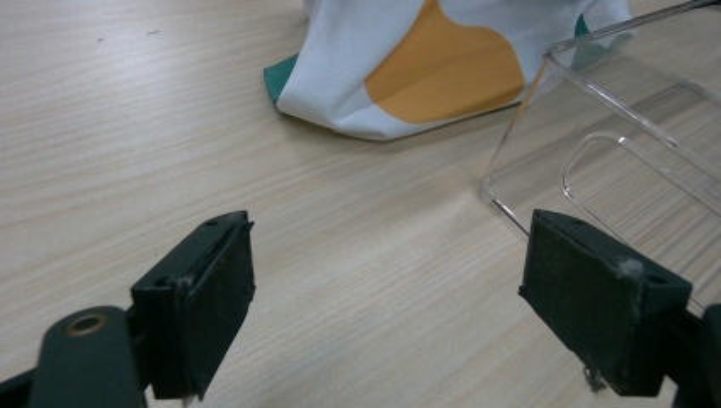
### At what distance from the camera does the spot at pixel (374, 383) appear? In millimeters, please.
131

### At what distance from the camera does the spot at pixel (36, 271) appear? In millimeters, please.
139

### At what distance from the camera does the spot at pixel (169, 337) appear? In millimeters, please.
63

